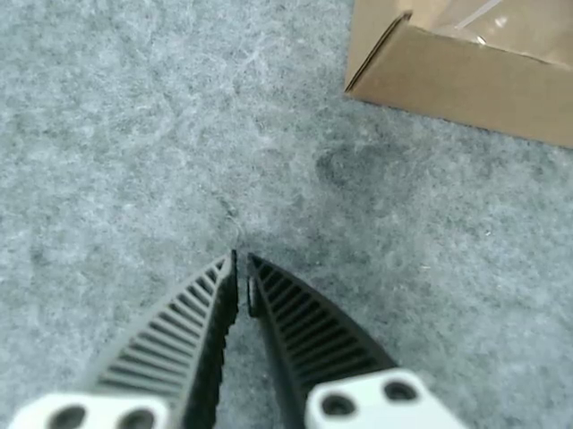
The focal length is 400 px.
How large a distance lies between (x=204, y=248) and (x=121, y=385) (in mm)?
68

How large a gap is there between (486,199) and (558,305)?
0.048 meters

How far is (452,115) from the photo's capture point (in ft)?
0.525

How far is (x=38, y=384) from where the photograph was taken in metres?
0.129

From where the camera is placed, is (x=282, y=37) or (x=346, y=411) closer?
(x=346, y=411)

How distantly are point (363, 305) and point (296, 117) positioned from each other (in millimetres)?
75

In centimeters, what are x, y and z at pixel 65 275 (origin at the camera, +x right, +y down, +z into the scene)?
(-7.3, 1.8, 13.6)

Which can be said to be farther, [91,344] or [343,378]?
[91,344]

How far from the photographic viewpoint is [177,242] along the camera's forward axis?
0.142 metres

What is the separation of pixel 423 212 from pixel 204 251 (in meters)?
0.083

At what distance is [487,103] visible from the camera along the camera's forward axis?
149 mm

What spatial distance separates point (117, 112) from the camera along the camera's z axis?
14.8cm

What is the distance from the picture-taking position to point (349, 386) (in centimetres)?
7.5

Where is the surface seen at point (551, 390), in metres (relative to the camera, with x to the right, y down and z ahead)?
(0.098, 0.062, 0.148)

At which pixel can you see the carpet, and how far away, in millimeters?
[134,135], 147 millimeters

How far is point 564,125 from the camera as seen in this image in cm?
15.4

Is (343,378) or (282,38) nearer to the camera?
(343,378)

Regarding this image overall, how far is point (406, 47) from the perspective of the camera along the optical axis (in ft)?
0.420
